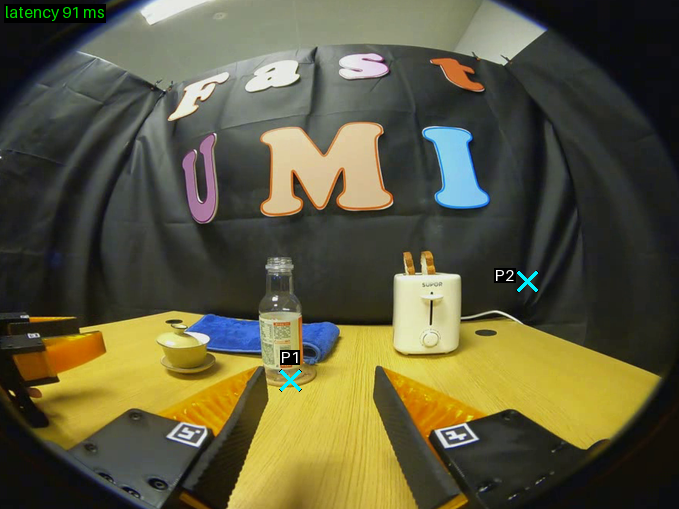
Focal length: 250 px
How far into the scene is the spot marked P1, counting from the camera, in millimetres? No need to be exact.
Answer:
324 mm.
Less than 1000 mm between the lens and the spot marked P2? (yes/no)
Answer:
Yes.
